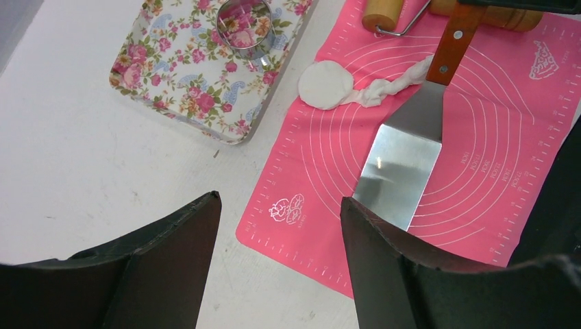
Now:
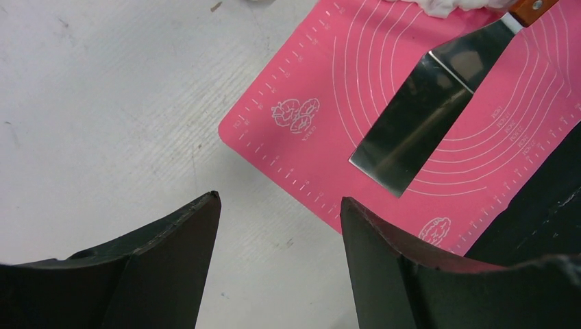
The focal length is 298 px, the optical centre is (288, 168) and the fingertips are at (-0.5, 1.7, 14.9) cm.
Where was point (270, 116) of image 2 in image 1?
[269, 216]
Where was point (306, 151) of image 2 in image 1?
[303, 235]
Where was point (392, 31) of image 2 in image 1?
[342, 128]
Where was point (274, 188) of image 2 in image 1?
[287, 271]
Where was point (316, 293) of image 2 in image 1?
out of view
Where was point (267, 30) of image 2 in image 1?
[252, 157]
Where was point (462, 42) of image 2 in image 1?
[404, 111]
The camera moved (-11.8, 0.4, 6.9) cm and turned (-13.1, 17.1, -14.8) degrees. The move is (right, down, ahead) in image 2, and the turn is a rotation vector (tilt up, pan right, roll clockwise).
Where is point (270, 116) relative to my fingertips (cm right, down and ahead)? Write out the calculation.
In image 1: (269, 216)
Lens distortion: small
Without the rotation = (269, 216) rotated by (13.1, -17.1, 14.8) degrees = (173, 130)
Shift in x = 173 - 270 = -97 px
Pixels from centre = 173 - 288 = -115 px
Depth = (focal length * move right - pixels from centre * move ahead) / shift = (298 * (-11.8) - (-115) * 6.9) / (-97) = (-3516.4 - (-793.5)) / (-97) = -2722.9 / (-97) = 28.1 cm
Right of the camera = (x - centre x) * depth / focal length = (270 - 288) * 28.1 / 298 = -1.7 cm
Down from the camera = (y - centre y) * depth / focal length = (116 - 168) * 28.1 / 298 = -4.9 cm
Offset = (right, down, depth) - fingertips = (-1.7, -4.9, 28.1) - (-0.5, 1.7, 14.9) = (-1.2, -6.6, 13.2) cm
Between the fingers? no
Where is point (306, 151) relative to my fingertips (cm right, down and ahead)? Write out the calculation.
In image 1: (303, 235)
Lens distortion: small
Without the rotation = (303, 235) rotated by (13.1, -17.1, 14.8) degrees = (205, 157)
Shift in x = 205 - 306 = -101 px
Pixels from centre = 205 - 288 = -83 px
Depth = (focal length * move right - pixels from centre * move ahead) / shift = (298 * (-11.8) - (-83) * 6.9) / (-101) = (-3516.4 - (-572.7)) / (-101) = -2943.7 / (-101) = 29.1 cm
Right of the camera = (x - centre x) * depth / focal length = (306 - 288) * 29.1 / 298 = 1.8 cm
Down from the camera = (y - centre y) * depth / focal length = (151 - 168) * 29.1 / 298 = -1.7 cm
Offset = (right, down, depth) - fingertips = (1.8, -1.7, 29.1) - (-0.5, 1.7, 14.9) = (2.3, -3.4, 14.2) cm
Between the fingers? no
